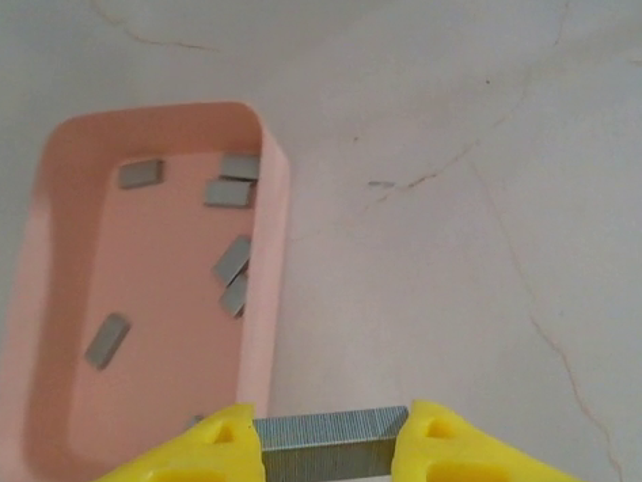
[request] the depth at the pale marbled table at [500, 189], in cm? Answer in JSON.
[reply] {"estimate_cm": 23.1}
[request] If you measured from the camera, how much farther would the point at [182, 234] be than the point at [411, 327], in cm? Answer in JSON.
[reply] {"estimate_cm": 5.0}
[request] How far is the shallow pink tray at [278, 223] from me, looking through this camera, in cm? Answer in JSON.
[reply] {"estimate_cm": 25.2}
[request] I need to know if the point at [12, 293] is closer than 10 centimeters to the camera. Answer in JSON.
[reply] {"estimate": false}
[request] In the actual world, the pale marbled table at [500, 189] is how far from the shallow pink tray at [278, 223], in cm? Answer in JSON.
[reply] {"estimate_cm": 10.1}
[request] What depth would a depth sensor at the camera report for the point at [388, 190], in cm? Answer in JSON.
[reply] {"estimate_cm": 24.9}
[request] Tell me the distance from the camera to the point at [101, 212]. In cm, please. Answer in JSON.
[reply] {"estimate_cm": 30.2}
